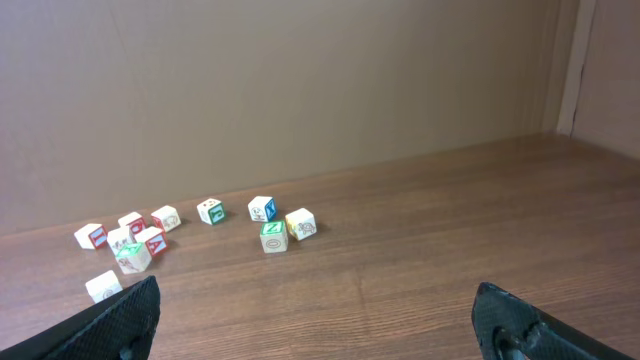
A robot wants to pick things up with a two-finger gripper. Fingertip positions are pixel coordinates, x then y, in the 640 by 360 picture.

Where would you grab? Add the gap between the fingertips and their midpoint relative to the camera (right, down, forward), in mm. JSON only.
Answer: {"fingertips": [[257, 246], [293, 245]], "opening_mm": 52, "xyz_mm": [-56, 90, 438]}

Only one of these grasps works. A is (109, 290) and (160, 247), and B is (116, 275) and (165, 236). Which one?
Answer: B

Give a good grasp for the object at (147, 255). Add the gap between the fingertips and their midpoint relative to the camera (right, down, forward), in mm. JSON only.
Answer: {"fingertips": [[123, 276], [176, 238]], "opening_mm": 88, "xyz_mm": [-236, 110, 461]}

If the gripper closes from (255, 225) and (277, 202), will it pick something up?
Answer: Yes

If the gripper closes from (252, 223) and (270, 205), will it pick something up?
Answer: Yes

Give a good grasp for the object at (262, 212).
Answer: [[242, 217], [285, 210]]

